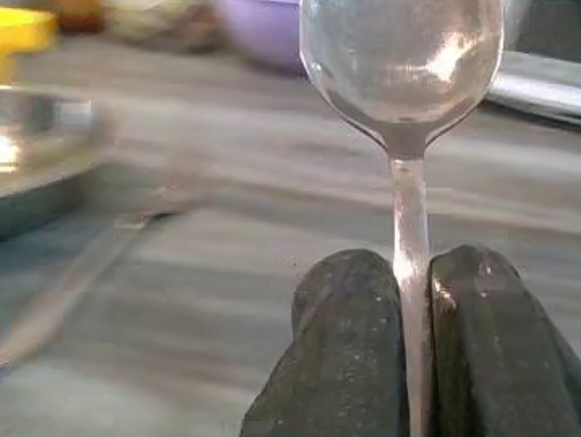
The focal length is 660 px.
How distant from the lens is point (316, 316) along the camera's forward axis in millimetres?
76

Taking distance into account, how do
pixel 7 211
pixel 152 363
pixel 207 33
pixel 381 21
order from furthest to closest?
1. pixel 207 33
2. pixel 7 211
3. pixel 152 363
4. pixel 381 21

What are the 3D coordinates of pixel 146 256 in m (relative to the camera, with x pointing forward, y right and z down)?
(0.285, -0.060, 0.016)

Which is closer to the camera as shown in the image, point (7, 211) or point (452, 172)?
point (7, 211)

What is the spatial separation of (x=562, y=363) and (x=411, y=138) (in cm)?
6.9

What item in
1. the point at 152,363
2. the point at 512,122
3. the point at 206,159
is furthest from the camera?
the point at 512,122

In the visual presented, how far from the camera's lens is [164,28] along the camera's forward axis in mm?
610

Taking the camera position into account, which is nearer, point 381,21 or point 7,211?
point 381,21

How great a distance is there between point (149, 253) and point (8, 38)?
0.638 ft

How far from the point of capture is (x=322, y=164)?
389 mm

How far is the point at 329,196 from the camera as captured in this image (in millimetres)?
348

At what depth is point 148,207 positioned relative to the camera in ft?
1.062

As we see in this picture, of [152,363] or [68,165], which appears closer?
[152,363]

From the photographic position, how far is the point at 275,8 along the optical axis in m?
0.519

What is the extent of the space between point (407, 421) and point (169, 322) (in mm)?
191

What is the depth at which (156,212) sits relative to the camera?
1.048ft

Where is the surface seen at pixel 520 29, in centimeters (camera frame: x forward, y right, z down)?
(48.6, 17.5, -14.4)

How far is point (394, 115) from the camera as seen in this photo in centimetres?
12.5

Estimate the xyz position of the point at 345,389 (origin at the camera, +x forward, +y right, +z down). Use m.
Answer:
(0.063, 0.005, 0.017)

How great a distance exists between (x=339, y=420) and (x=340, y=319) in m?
0.015

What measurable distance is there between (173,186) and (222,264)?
3.17 inches

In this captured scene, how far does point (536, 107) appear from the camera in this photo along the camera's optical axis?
1.552 feet

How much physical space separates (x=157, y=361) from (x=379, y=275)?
15.6 cm
